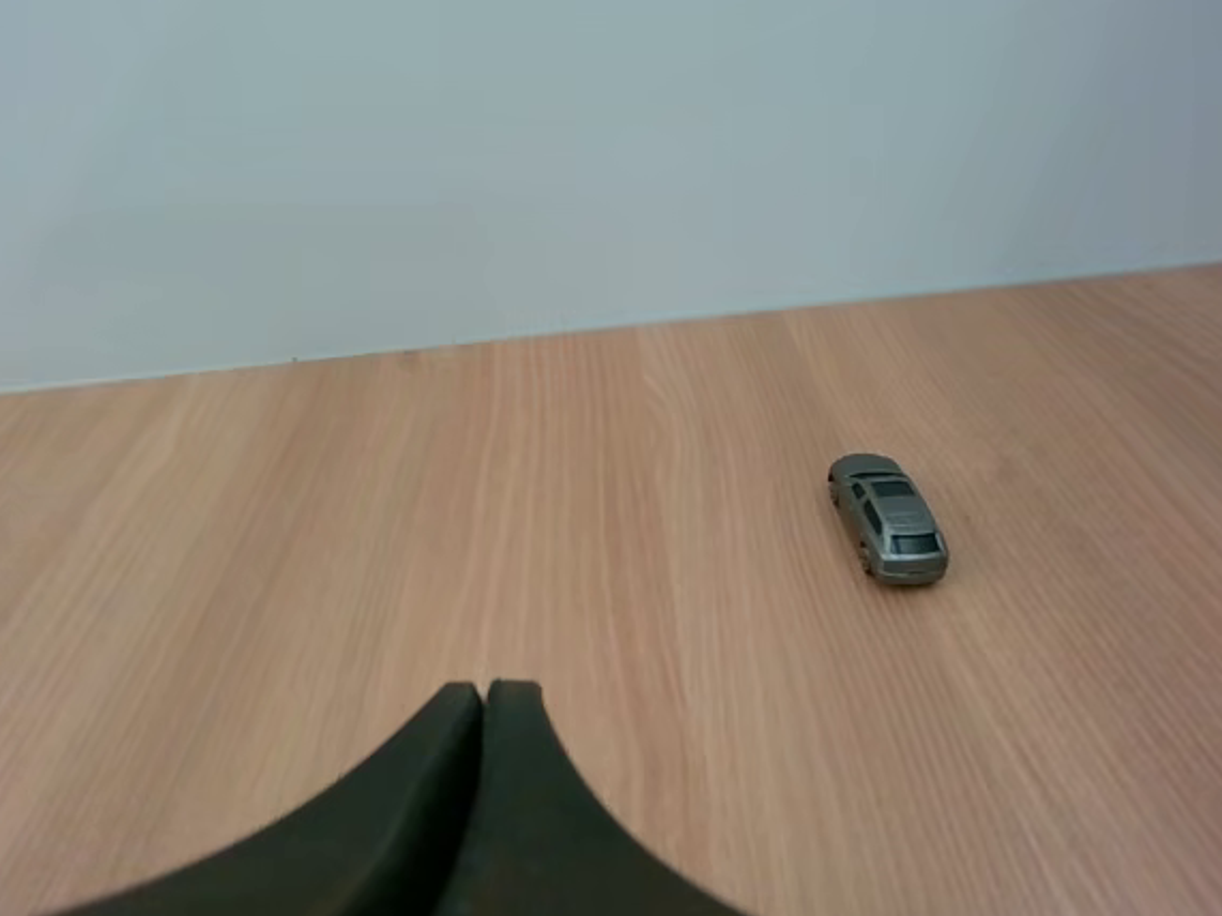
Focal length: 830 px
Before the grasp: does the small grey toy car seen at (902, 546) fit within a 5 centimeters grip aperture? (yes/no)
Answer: Yes
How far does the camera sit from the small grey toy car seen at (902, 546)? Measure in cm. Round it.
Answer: 28
